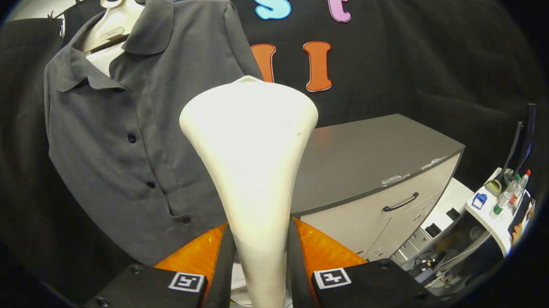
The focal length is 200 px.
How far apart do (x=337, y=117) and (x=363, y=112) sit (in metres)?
0.218

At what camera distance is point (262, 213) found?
119 millimetres

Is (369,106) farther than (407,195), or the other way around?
(369,106)

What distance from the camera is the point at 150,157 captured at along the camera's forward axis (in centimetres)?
28.9

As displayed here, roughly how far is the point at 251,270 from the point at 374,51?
1.413m

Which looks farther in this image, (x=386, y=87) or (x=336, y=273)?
(x=386, y=87)

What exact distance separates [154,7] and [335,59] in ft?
3.425

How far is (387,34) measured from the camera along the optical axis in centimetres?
95.3

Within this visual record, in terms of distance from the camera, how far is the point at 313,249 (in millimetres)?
99

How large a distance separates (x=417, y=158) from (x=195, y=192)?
0.513m

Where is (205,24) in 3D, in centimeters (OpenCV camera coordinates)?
(-10.6, -23.4, 24.2)

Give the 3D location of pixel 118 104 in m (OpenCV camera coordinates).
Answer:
(-0.230, -0.081, 0.225)

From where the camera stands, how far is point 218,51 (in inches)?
10.54

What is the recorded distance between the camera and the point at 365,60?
105.0 centimetres

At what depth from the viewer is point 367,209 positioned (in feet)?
1.266

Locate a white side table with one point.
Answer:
[496, 224]

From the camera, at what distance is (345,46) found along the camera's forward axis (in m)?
0.973

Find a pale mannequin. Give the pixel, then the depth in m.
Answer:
[113, 23], 0.168 m

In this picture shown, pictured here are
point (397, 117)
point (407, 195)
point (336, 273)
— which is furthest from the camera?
point (397, 117)
